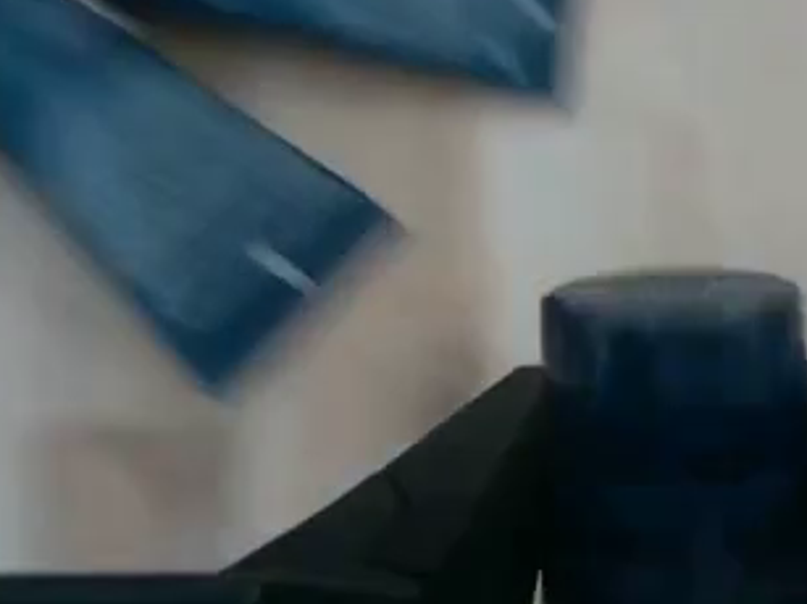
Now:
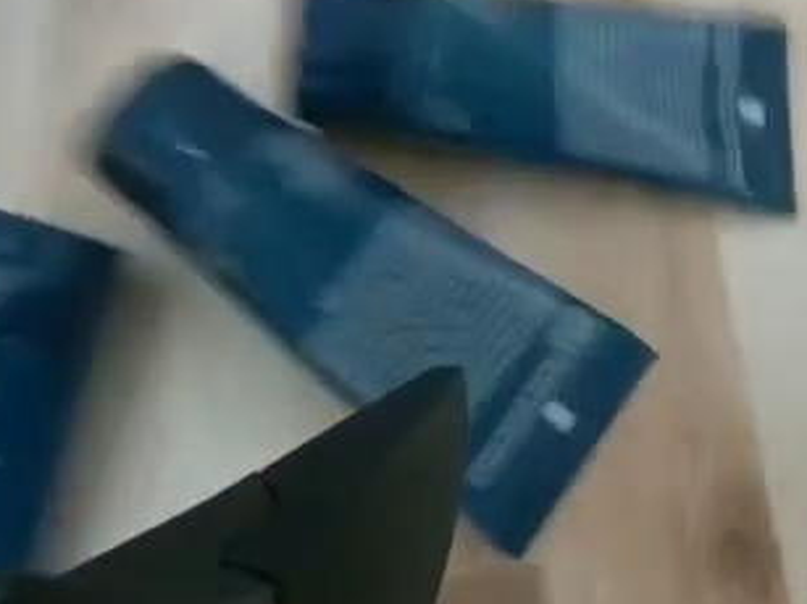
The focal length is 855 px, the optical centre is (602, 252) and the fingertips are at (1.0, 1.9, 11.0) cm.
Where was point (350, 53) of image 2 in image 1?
out of view
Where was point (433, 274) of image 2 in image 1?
[168, 128]
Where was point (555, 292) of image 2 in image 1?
[287, 150]
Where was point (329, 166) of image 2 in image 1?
[85, 28]
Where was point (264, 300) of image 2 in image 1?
[10, 145]
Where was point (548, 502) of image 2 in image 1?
[250, 341]
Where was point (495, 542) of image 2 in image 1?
[188, 374]
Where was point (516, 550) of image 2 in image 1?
[215, 386]
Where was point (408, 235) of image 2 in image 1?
[151, 94]
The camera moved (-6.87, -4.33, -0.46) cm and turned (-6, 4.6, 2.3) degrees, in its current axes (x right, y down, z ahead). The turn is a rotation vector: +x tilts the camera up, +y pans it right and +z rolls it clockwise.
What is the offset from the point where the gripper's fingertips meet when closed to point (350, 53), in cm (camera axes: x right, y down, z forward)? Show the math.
In image 1: out of view, so can't triangulate
Depth ≈ 17.1 cm
Right of the camera = (x - centre x) × depth / focal length = (350 - 602) × 17.1 / 855 = -5.0 cm
Down from the camera = (y - centre y) × depth / focal length = (53 - 252) × 17.1 / 855 = -4.0 cm
Offset = (right, down, depth) - fingertips = (-5.0, -4.0, 17.1) - (1.0, 1.9, 11.0) = (-6.0, -5.9, 6.1) cm
Would the fingertips close on that exact spot? no
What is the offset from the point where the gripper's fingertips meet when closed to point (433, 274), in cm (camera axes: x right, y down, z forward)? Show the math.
In image 1: (168, 128)
Lens distortion: small
Corrected for the turn = (168, 128) rotated by (6, -4.6, -2.3) degrees = (61, 47)
Disparity in x = 61 - 433 = -372 px
Pixels from centre = 61 - 602 = -541 px
Depth = (focal length × move right - pixels from centre × move ahead) / disparity = (855 × (-6.87) - (-541) × (-0.46)) / (-372) = (-5873.85 - 248.86) / (-372) = -6122.71 / (-372) = 16.5 cm
Right of the camera = (x - centre x) × depth / focal length = (433 - 602) × 16.5 / 855 = -3.3 cm
Down from the camera = (y - centre y) × depth / focal length = (274 - 252) × 16.5 / 855 = 0.4 cm
Offset = (right, down, depth) - fingertips = (-3.3, 0.4, 16.5) - (1.0, 1.9, 11.0) = (-4.3, -1.5, 5.5) cm
Would the fingertips close on that exact spot? no
